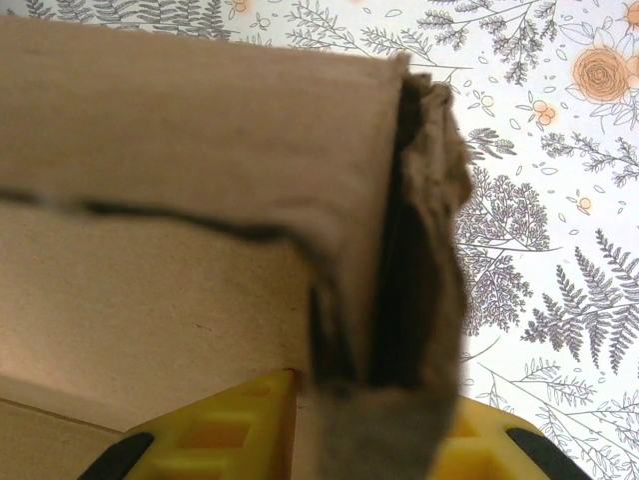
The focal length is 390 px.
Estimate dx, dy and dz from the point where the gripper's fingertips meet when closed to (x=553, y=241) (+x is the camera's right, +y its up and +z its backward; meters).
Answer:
(0.151, 0.034, -0.161)

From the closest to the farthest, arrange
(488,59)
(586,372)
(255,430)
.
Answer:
(255,430) < (586,372) < (488,59)

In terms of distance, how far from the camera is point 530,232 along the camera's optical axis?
0.25 metres

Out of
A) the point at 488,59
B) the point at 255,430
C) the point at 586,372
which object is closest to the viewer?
the point at 255,430

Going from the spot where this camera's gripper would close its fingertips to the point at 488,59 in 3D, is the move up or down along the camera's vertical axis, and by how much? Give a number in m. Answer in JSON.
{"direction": "up", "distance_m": 0.159}

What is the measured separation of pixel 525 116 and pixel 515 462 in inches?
10.32

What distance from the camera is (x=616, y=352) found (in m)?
0.25

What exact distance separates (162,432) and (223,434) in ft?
0.04

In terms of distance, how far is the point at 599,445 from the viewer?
9.47 inches

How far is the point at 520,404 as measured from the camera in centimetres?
24.1

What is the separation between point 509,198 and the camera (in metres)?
0.26

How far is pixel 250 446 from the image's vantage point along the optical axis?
0.06m

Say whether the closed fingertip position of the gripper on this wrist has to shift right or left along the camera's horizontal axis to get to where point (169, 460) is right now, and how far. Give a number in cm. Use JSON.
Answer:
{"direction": "left", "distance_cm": 2.4}

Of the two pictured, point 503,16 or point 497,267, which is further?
point 503,16

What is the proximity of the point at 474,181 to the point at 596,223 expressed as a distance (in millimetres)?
87

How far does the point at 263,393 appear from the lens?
3.08 inches

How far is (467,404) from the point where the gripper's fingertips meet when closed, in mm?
34

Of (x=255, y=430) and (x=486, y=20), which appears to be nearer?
(x=255, y=430)

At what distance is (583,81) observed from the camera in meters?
0.27

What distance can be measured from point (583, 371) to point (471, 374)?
7.3cm

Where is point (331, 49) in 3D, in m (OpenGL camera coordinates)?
(0.006, 0.127, -0.260)

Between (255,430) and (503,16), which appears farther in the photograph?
(503,16)

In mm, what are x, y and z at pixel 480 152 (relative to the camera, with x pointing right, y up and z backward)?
(105, 58, -258)

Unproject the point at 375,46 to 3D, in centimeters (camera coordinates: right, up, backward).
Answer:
(3.6, 13.1, -26.2)

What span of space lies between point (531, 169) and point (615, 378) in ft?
0.47

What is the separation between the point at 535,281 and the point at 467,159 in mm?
90

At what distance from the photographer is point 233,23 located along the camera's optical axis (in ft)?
0.85
